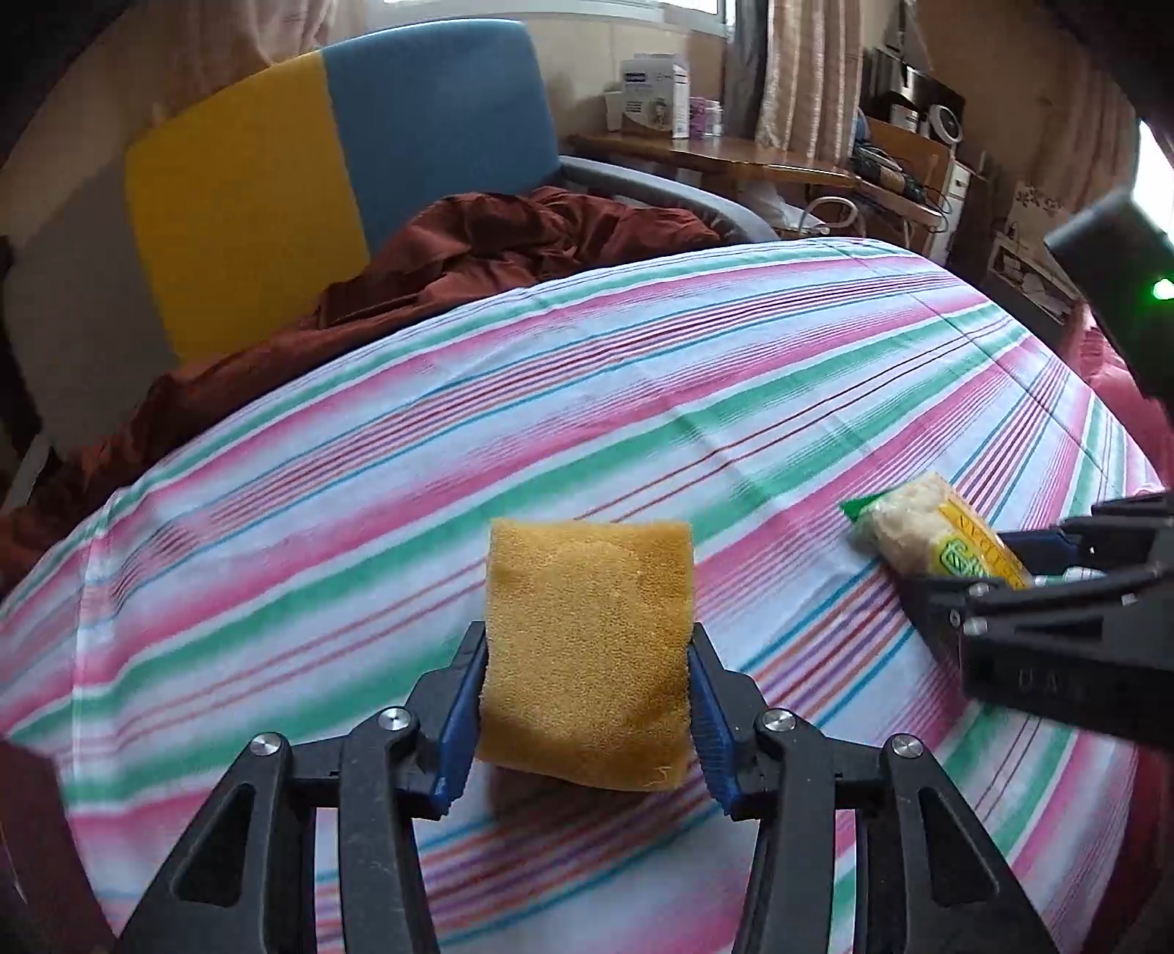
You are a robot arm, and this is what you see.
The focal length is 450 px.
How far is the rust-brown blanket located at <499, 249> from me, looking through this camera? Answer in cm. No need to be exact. 39 cm, roughly.
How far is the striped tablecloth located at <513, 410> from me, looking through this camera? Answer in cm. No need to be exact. 20 cm, roughly.
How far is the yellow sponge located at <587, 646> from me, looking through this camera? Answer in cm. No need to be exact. 10 cm, roughly.
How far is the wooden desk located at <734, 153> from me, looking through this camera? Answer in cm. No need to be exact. 64 cm, roughly.
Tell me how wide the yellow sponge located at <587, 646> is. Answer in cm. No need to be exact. 5 cm wide.
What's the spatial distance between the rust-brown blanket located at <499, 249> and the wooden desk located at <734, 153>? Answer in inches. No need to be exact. It's about 25 in.
